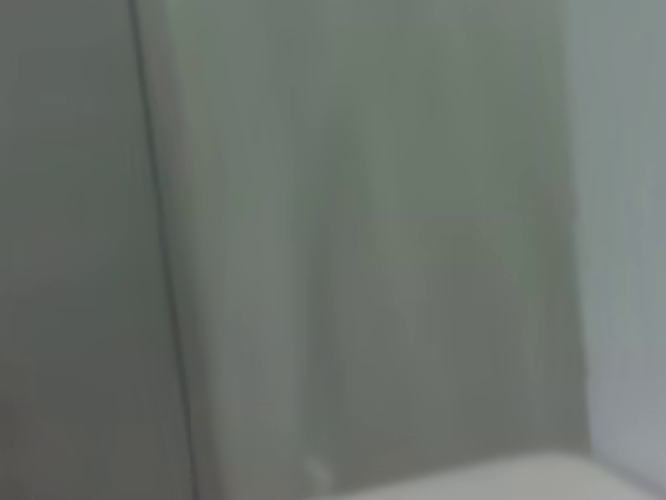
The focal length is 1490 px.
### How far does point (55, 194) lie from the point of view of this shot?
Estimated at 1.70 metres.

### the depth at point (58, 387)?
Approximately 1.76 metres.

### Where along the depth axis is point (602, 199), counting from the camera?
About 0.80 metres.

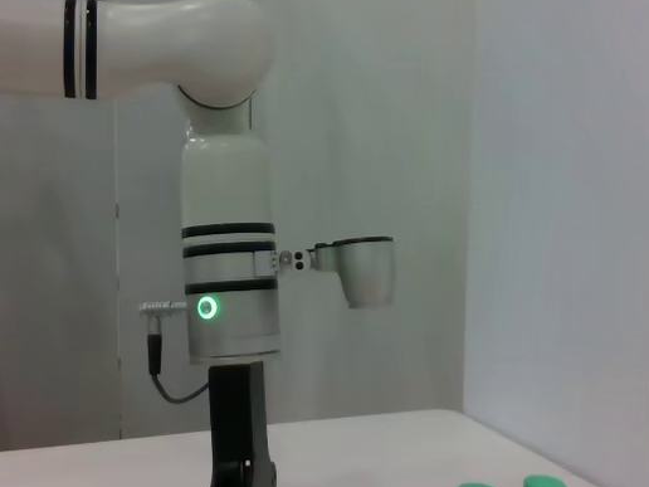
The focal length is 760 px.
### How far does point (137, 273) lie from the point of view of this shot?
Estimated at 1.81 metres.

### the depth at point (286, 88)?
Approximately 1.56 metres.

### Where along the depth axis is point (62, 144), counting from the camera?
About 1.72 metres.

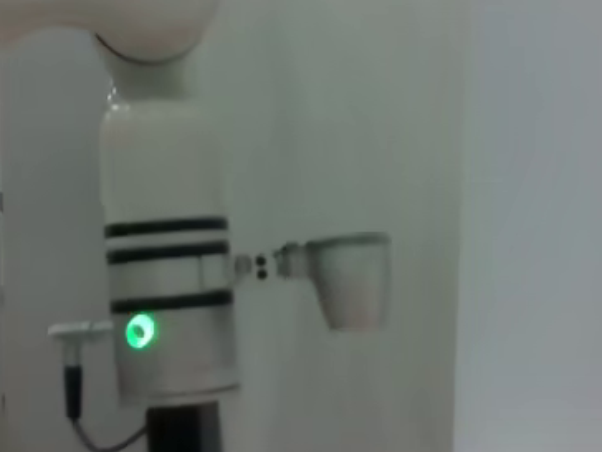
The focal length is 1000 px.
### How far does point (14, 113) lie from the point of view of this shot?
Estimated at 1.75 metres.

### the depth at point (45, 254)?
Approximately 1.80 metres.

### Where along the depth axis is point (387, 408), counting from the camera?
About 1.15 metres.

